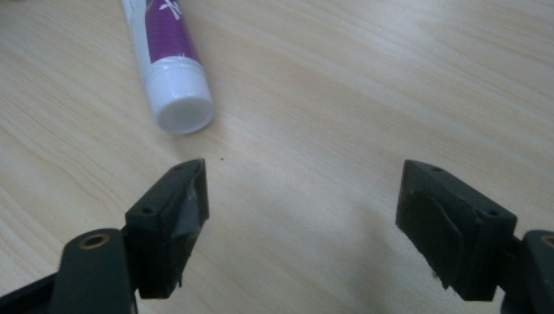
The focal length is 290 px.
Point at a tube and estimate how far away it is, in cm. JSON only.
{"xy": [170, 67], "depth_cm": 12.2}
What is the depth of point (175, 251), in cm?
7.0
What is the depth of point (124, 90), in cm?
15.8
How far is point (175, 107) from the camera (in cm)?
12.1
